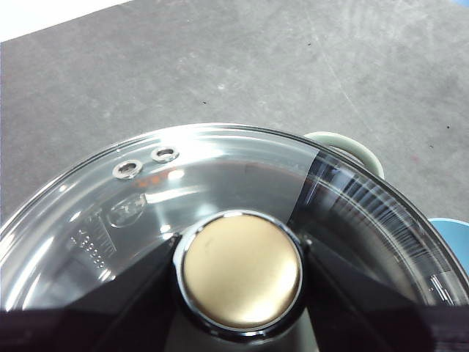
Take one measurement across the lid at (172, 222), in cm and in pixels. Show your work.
Physical span ≈ 19.9 cm
Opposite edges: (21, 208), (447, 249)
Span in pixels = √((447 - 21)² + (249 - 208)²) = 428 px
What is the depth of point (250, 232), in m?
0.11
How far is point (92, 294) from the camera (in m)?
0.09
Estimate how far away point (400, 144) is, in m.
0.42
